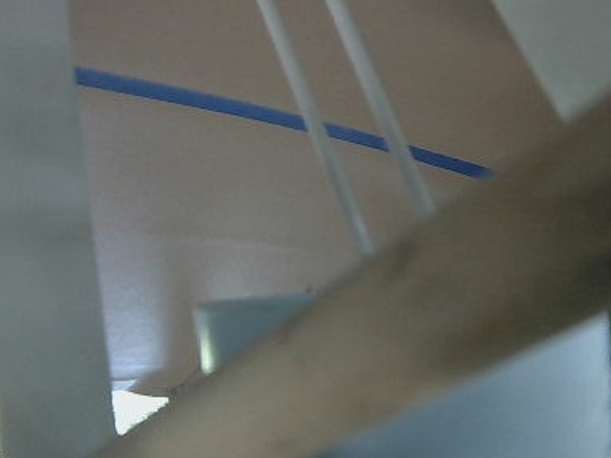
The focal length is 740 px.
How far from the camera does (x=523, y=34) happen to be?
0.11 m

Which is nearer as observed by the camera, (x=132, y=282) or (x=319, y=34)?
(x=319, y=34)

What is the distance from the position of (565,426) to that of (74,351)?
84mm

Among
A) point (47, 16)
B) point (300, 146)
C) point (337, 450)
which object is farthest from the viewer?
point (300, 146)

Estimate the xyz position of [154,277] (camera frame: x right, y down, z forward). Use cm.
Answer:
(-9.3, 3.0, 46.9)

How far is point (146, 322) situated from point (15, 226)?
0.40m

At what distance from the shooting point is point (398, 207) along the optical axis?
1.486ft

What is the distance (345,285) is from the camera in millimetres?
63

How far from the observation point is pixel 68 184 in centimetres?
15.3

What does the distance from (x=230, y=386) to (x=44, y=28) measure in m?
0.12

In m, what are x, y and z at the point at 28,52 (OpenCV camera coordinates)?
(-0.060, -0.038, 0.163)

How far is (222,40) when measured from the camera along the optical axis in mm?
282

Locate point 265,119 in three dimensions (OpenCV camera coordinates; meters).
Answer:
(-0.018, -0.050, 0.335)

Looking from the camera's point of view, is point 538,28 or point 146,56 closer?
point 538,28

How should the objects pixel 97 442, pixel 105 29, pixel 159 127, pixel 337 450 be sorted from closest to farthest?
1. pixel 337 450
2. pixel 97 442
3. pixel 105 29
4. pixel 159 127

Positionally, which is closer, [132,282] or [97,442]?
[97,442]

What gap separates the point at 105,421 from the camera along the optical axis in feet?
0.43

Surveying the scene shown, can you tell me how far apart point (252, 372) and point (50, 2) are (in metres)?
0.13

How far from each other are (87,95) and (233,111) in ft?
0.20

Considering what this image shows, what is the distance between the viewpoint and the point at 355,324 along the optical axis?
0.06 m

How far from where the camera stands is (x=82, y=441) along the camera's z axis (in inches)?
5.05

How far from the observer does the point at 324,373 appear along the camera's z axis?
0.06 metres
